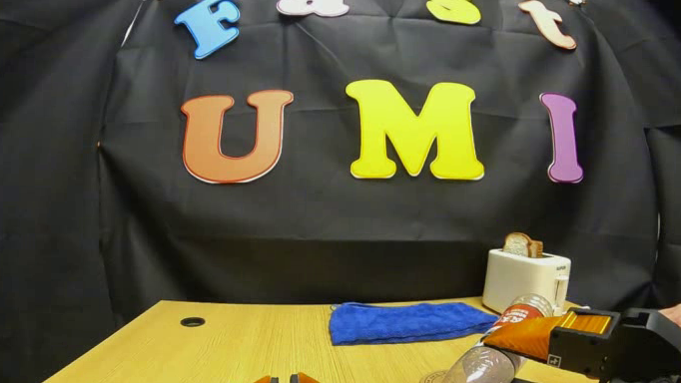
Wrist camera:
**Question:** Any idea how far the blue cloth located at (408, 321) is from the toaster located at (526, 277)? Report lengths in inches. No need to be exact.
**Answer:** Somewhere around 10 inches.

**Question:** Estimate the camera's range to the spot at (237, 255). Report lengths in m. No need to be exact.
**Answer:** 0.67 metres.

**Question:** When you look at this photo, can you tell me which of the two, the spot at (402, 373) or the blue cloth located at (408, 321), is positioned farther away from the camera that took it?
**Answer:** That's the blue cloth located at (408, 321).

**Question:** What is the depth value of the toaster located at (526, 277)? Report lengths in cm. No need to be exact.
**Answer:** About 53 centimetres.

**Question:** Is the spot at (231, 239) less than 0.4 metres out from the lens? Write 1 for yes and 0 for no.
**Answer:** 0

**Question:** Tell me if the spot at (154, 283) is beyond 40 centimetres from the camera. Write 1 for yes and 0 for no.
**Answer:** 1

